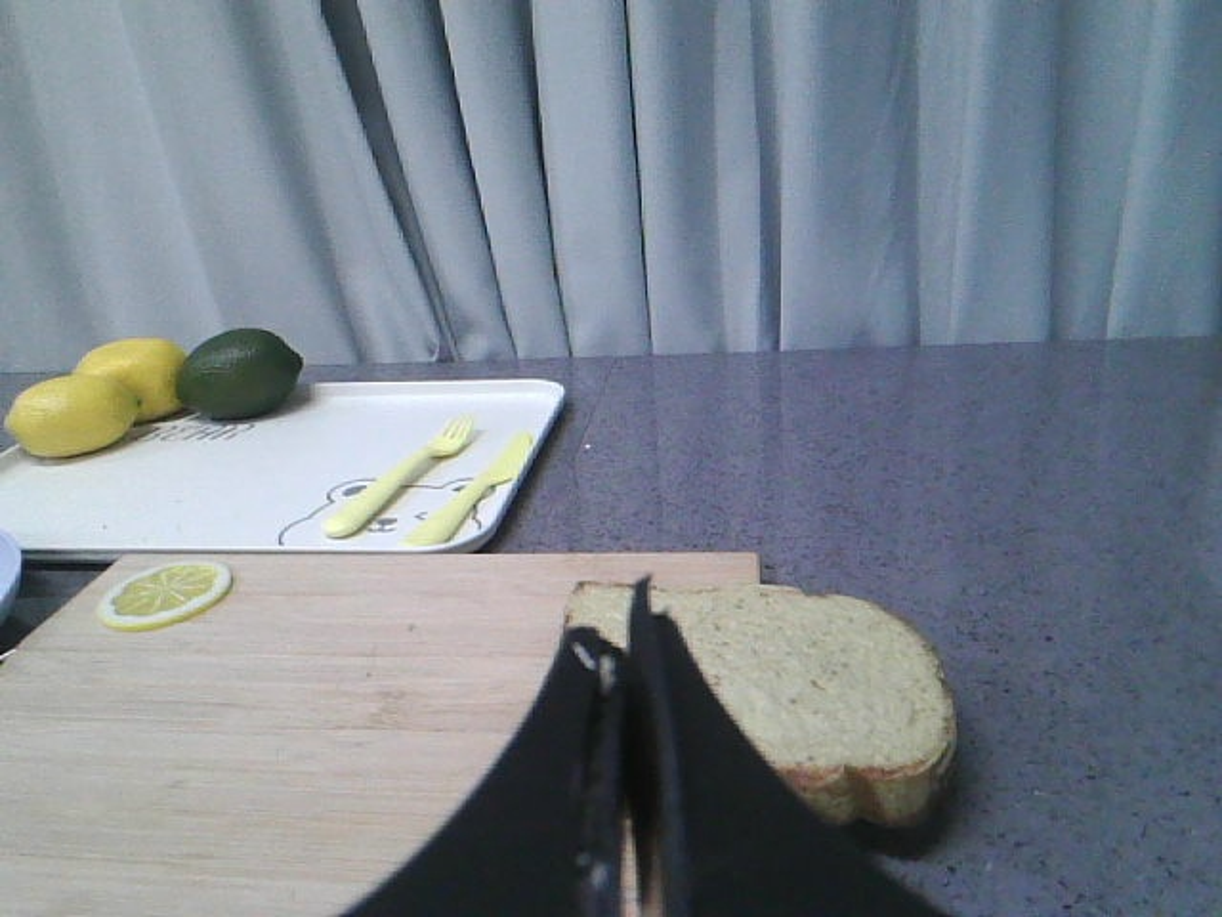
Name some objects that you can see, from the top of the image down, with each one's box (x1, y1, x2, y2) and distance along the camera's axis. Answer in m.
1. yellow lemon: [74, 338, 185, 422], 0.710 m
2. yellow lemon: [4, 374, 139, 458], 0.646 m
3. white tray: [0, 380, 565, 560], 0.611 m
4. yellow fork: [323, 415, 474, 539], 0.641 m
5. yellow knife: [403, 432, 535, 546], 0.518 m
6. wooden cutting board: [0, 554, 758, 917], 0.346 m
7. lemon slice: [97, 562, 233, 630], 0.445 m
8. bread slice: [565, 583, 957, 827], 0.322 m

